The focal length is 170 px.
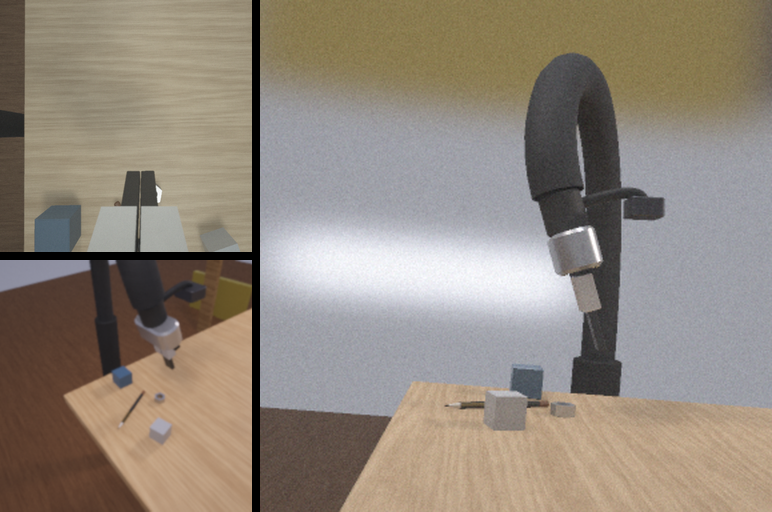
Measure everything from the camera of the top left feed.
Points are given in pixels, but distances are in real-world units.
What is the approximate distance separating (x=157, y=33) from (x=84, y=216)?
0.909 feet

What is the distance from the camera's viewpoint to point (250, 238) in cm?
21.7

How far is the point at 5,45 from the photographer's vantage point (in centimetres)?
128.8

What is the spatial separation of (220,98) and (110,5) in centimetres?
20.8

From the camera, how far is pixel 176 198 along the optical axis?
228 millimetres

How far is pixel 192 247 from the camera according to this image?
8.80 inches

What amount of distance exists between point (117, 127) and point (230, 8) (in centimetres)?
23.8

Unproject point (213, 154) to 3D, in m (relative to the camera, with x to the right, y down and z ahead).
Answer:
(0.122, 0.039, 0.226)

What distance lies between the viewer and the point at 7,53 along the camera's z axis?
1285 millimetres

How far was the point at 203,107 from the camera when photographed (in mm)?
230

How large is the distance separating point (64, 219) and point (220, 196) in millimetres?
201

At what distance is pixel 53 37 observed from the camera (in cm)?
25.4

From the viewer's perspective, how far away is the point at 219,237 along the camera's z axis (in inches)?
8.10

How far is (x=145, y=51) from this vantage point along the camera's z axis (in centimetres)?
24.1

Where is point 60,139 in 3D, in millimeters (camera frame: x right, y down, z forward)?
(-90, 19, 247)

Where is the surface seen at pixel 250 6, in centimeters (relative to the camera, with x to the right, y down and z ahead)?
(18.1, -17.4, 23.0)
